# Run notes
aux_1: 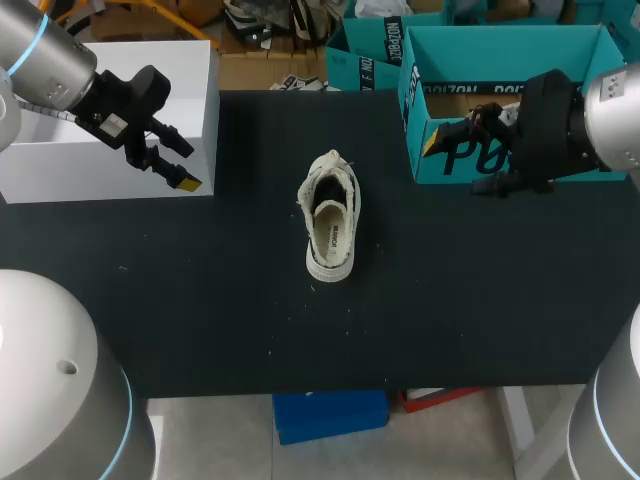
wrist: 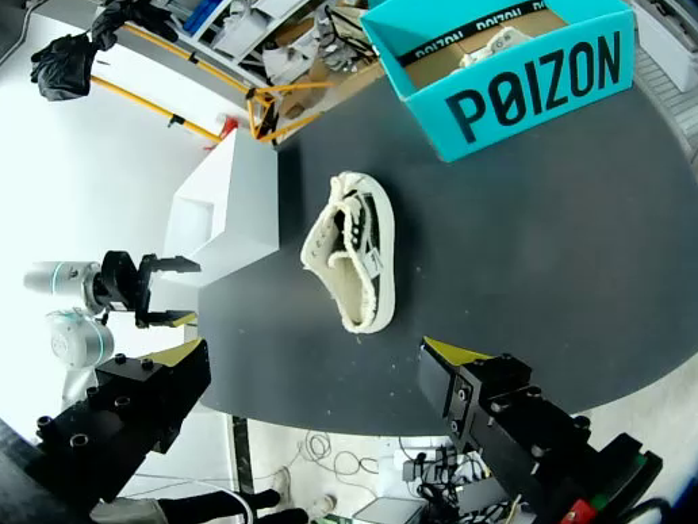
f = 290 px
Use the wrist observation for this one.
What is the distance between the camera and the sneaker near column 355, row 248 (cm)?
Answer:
37.9 centimeters
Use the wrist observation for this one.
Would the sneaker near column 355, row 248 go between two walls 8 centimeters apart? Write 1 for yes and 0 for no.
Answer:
0
